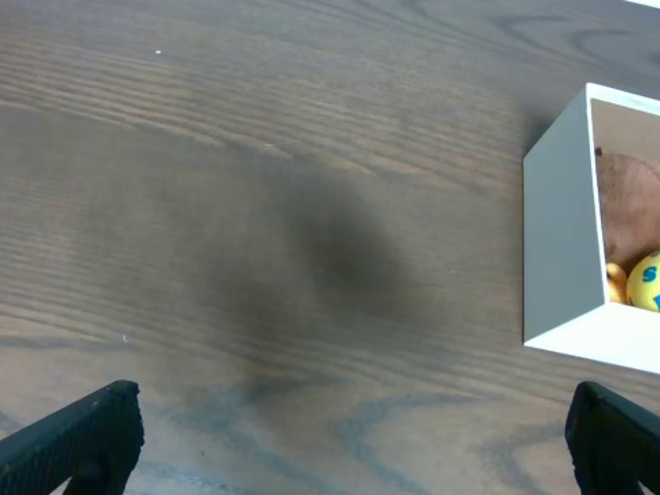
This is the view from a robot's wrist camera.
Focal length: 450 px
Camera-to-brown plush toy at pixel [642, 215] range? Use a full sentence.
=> In this image, the depth of the brown plush toy at pixel [642, 215] is roughly 32.0 centimeters.
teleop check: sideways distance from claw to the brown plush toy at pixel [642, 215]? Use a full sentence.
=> Measured left/right from the fingertips, the brown plush toy at pixel [642, 215] sits 21.2 centimeters right.
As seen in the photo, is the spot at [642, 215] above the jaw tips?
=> Yes.
